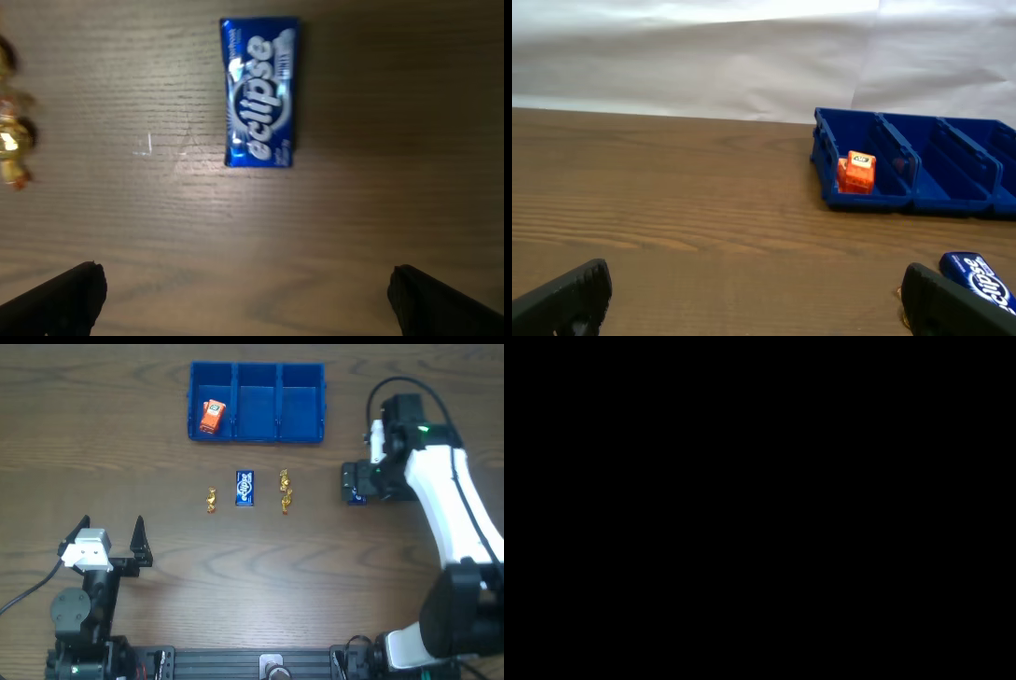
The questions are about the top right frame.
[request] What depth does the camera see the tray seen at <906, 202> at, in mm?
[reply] 377 millimeters
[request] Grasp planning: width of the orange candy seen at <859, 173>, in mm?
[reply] 47 millimeters
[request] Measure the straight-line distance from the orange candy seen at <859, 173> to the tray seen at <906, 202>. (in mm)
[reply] 67 millimeters
